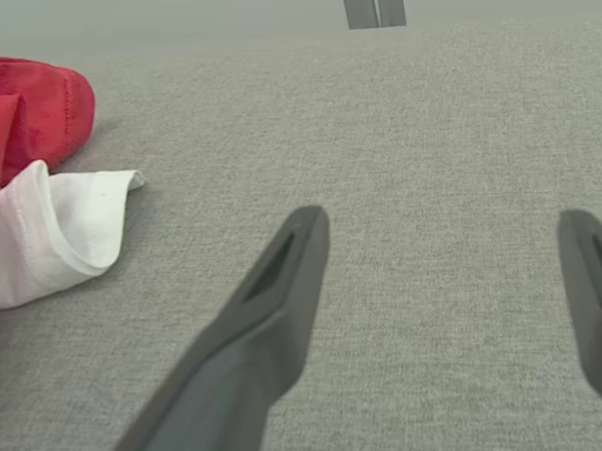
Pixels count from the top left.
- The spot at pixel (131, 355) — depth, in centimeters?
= 22.5
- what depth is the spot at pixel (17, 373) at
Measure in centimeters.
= 23.3
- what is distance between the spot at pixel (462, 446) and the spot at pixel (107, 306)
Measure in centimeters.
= 14.6
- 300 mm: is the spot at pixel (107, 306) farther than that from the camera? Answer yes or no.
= No
